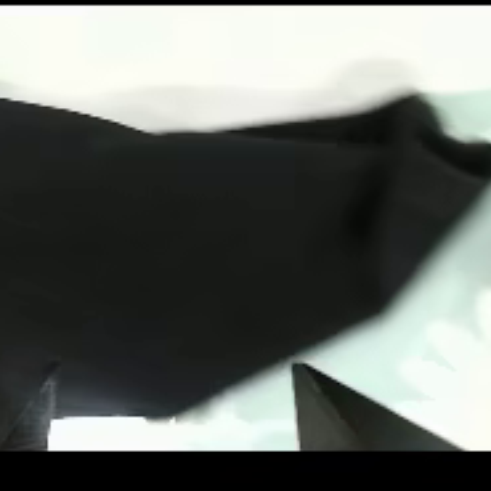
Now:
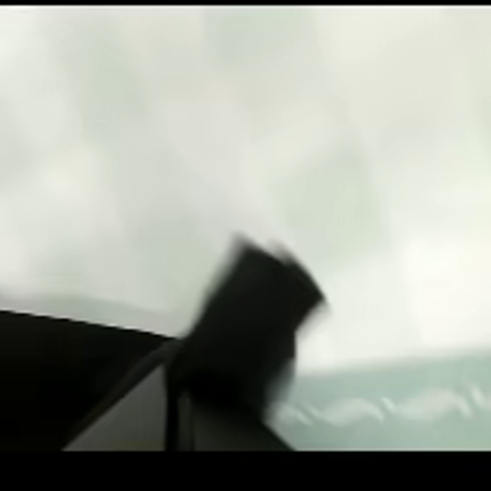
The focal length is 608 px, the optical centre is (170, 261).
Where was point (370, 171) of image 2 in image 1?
out of view
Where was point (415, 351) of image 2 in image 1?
[357, 103]
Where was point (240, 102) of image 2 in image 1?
out of view
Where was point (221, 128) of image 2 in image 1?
out of view
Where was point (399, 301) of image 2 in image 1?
[345, 40]
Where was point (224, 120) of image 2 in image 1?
out of view
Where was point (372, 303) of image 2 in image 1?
[314, 46]
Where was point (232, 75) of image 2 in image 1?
out of view
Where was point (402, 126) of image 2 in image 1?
out of view
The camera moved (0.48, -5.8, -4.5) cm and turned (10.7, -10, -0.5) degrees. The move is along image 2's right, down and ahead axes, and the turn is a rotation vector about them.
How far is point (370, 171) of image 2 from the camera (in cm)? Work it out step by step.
Match in image 1: out of view, so can't triangulate
Depth ≈ 26.1 cm
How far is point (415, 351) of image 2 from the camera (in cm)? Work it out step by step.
Match in image 1: (357, 103)
Lens distortion: small
Corrected for the turn = (357, 103) rotated by (-10.7, 10, 0.5) degrees = (474, 215)
Shift in y = 215 − 351 = -136 px
Pixels from centre = 215 − 261 = -46 px
Depth = (focal length × move down − pixels from centre × move ahead) ÷ shift = (608 × (-5.8) − (-46) × (-4.5)) ÷ (-136) = (-3526.4 − 207) ÷ (-136) = -3733.4 ÷ (-136) = 27.5 cm
